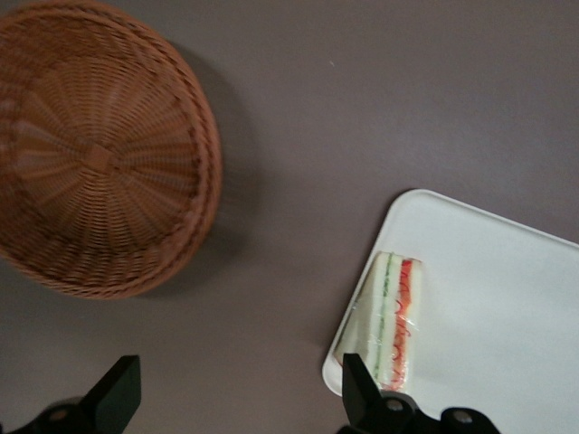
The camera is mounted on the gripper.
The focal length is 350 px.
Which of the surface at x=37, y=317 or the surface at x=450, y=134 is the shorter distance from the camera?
The surface at x=450, y=134, by the look of it.

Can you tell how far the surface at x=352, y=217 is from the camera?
It's roughly 39.3 centimetres from the lens.

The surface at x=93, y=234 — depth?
Close to 40.7 centimetres.

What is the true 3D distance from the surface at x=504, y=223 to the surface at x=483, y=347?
They're about 14.8 centimetres apart.

